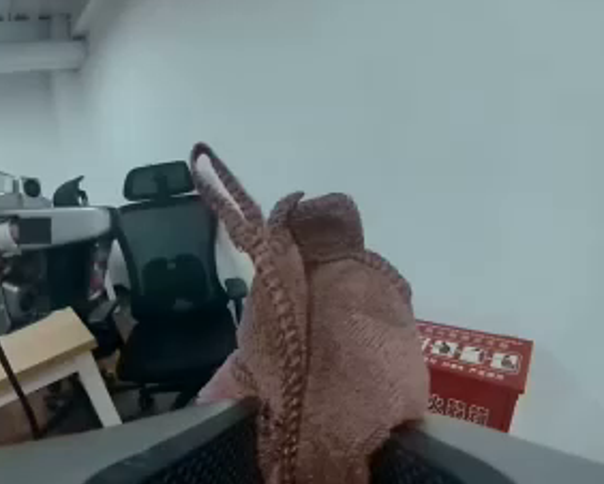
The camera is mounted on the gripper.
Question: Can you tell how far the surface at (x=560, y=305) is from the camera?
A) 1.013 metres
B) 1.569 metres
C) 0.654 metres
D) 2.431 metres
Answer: C) 0.654 metres

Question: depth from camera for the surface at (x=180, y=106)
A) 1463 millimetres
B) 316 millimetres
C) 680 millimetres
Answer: A) 1463 millimetres

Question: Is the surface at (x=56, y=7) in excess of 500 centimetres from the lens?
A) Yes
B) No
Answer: B) No

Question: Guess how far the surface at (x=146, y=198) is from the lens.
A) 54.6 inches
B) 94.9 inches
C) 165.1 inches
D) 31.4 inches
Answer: A) 54.6 inches

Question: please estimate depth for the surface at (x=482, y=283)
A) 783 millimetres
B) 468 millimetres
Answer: A) 783 millimetres

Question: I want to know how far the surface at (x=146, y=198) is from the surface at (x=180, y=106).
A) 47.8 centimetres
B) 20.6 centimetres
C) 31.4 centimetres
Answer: A) 47.8 centimetres

